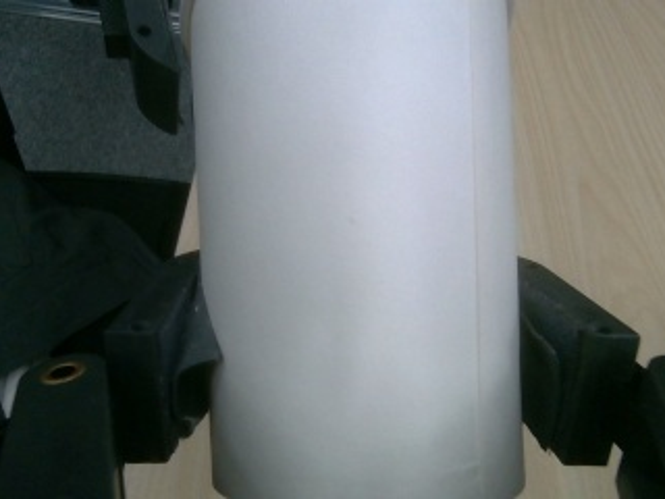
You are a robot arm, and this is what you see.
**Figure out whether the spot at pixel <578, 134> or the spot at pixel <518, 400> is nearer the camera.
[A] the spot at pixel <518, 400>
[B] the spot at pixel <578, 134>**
A

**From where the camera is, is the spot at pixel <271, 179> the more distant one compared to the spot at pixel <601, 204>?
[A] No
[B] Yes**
A

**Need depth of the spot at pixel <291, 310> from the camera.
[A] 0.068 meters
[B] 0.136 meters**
A

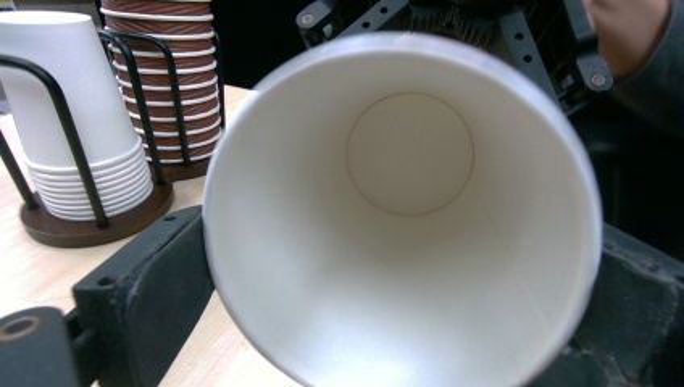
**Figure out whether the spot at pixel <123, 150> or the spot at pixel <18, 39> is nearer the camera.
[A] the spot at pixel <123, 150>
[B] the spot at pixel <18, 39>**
B

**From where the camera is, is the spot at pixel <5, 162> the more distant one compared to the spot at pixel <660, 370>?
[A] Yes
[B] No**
A

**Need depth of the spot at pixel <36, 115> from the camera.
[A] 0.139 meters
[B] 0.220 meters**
B

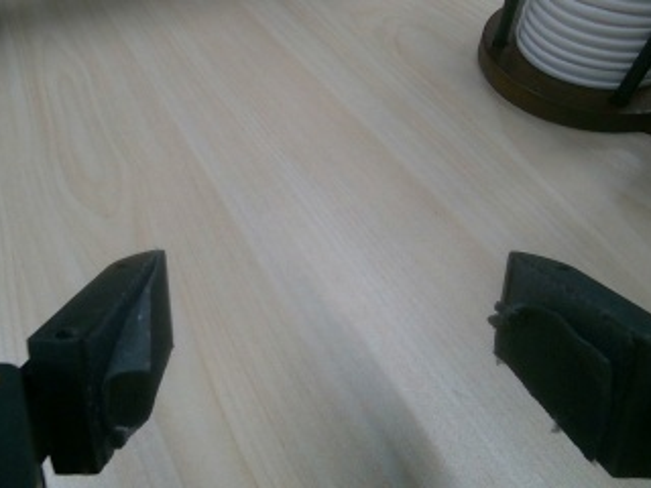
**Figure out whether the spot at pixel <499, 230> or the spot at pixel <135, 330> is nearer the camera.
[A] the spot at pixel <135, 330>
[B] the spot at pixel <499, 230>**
A

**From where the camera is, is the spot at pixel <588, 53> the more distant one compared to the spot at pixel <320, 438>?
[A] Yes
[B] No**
A

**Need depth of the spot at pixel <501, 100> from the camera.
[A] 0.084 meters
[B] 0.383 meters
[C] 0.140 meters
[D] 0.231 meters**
D

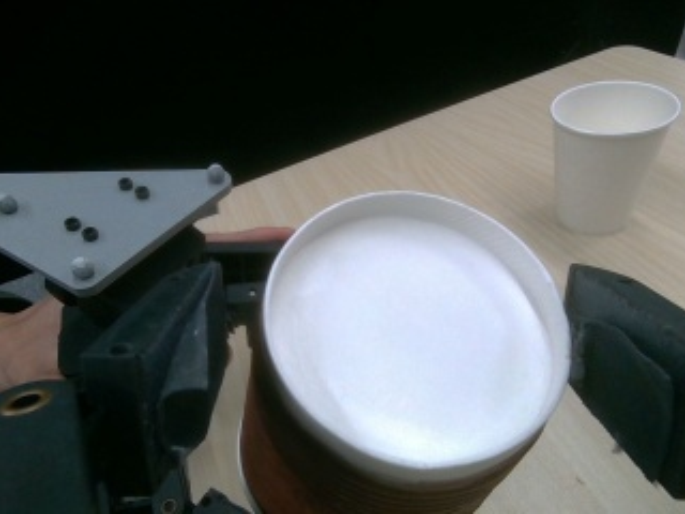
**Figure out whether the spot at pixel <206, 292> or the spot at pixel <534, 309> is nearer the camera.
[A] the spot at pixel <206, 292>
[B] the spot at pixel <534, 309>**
A

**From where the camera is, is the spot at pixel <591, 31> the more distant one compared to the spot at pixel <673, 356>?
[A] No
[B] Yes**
B

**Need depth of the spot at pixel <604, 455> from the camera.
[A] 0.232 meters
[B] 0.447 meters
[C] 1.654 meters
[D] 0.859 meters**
A

